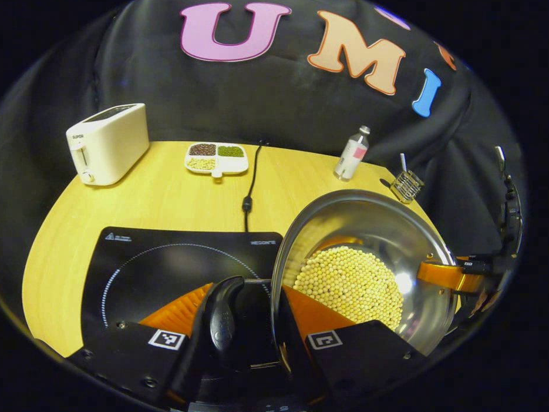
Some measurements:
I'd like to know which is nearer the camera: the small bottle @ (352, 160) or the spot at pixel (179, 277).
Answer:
spot at pixel (179, 277)
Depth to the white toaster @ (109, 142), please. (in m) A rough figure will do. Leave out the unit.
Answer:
0.23
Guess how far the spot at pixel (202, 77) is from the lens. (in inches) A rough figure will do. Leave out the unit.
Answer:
15
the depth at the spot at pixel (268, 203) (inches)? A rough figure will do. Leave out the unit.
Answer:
15
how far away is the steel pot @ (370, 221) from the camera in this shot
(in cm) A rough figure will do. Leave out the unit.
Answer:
21
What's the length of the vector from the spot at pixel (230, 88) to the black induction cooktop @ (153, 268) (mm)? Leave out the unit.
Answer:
544
